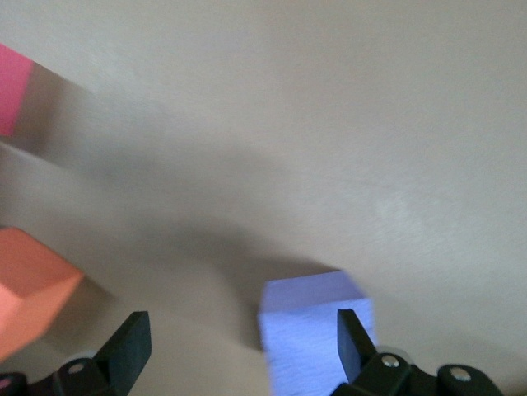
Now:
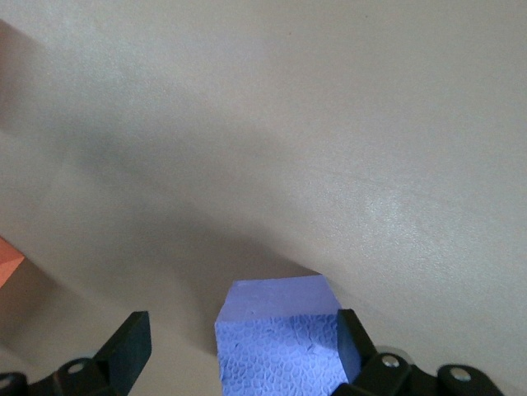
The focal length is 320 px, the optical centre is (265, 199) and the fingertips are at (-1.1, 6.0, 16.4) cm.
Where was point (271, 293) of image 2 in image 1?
[301, 288]
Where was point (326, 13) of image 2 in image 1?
[329, 45]
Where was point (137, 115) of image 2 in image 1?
[173, 143]
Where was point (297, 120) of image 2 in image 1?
[311, 137]
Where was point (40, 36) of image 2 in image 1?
[87, 84]
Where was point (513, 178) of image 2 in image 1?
[504, 173]
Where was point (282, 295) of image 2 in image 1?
[310, 289]
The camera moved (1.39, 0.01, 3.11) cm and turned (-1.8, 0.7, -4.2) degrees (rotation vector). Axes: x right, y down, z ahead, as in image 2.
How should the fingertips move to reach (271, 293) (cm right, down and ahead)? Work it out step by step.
Same point in image 1: (301, 288)
Lens distortion: small
Corrected for the turn = (301, 288) rotated by (1.8, -0.7, 4.2) degrees = (291, 279)
Disparity in x = 291 - 271 = 20 px
Pixels from centre = 291 - 265 = 26 px
Depth = (focal length * move right - pixels from centre * move ahead) / disparity = (320 * 1.39 - 26 * 3.11) / 20 = (444.8 - 80.86) / 20 = 363.94 / 20 = 18.2 cm
Right of the camera = (x - centre x) * depth / focal length = (271 - 265) * 18.2 / 320 = 0.3 cm
Down from the camera = (y - centre y) * depth / focal length = (293 - 199) * 18.2 / 320 = 5.3 cm
Offset = (right, down, depth) - fingertips = (0.3, 5.3, 18.2) - (-1.1, 6.0, 16.4) = (1.4, -0.7, 1.8) cm
Between the fingers? no
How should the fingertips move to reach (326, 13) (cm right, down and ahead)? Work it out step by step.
Same point in image 1: (329, 45)
Lens distortion: small
Corrected for the turn = (329, 45) rotated by (1.8, -0.7, 4.2) degrees = (338, 38)
Disparity in y = 38 - 13 = 25 px
Pixels from centre = 38 - 199 = -161 px
Depth = (focal length * move down - pixels from centre * move ahead) / disparity = (320 * 0.01 - (-161) * 3.11) / 25 = (3.2 - (-500.71)) / 25 = 503.91 / 25 = 20.2 cm
Right of the camera = (x - centre x) * depth / focal length = (326 - 265) * 20.2 / 320 = 3.9 cm
Down from the camera = (y - centre y) * depth / focal length = (13 - 199) * 20.2 / 320 = -11.7 cm
Offset = (right, down, depth) - fingertips = (3.9, -11.7, 20.2) - (-1.1, 6.0, 16.4) = (5.0, -17.7, 3.8) cm
Between the fingers? no
